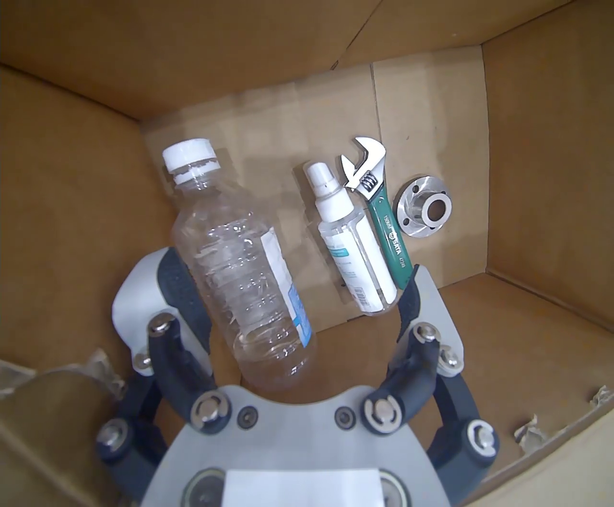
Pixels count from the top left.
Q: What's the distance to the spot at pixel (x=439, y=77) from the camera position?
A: Maybe 0.181 metres.
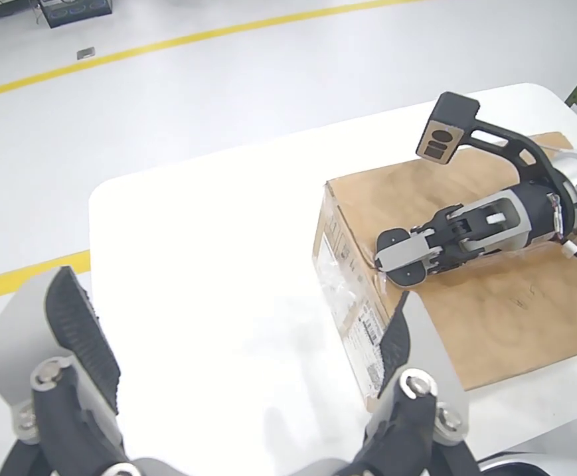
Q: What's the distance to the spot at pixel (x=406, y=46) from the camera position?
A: Maybe 2.091 metres.
